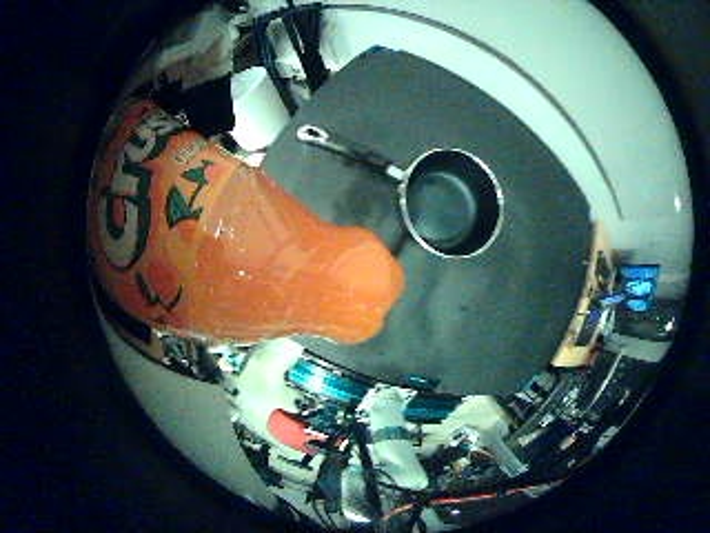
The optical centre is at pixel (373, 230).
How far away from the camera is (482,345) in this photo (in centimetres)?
33.0

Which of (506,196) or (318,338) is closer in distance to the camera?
(318,338)

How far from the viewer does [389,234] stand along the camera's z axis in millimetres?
346

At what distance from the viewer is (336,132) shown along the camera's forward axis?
0.364m

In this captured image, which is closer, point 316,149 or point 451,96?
point 316,149

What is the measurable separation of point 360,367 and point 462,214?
41.4cm

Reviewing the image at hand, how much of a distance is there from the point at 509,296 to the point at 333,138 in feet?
1.698

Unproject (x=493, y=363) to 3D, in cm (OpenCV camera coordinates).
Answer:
(28.8, 37.0, 32.4)

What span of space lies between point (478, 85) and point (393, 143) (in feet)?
1.429

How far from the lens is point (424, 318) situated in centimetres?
32.9

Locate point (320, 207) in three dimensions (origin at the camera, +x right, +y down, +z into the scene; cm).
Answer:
(-14.1, -4.2, 33.6)

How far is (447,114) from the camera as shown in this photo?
40.7cm

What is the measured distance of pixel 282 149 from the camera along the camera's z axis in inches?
13.48

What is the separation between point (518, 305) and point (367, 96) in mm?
702

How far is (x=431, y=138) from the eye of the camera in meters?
0.388

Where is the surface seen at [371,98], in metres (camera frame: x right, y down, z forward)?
(-0.045, -0.353, 0.388)

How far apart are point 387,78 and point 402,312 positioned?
0.636 metres

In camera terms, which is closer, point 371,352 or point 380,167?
point 380,167

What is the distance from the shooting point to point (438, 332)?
327mm

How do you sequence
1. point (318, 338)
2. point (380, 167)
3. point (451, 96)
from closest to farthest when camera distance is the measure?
point (380, 167), point (318, 338), point (451, 96)

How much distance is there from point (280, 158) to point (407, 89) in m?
0.400

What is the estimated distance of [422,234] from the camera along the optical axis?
345 millimetres

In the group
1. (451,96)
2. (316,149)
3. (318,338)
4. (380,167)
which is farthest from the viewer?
(451,96)
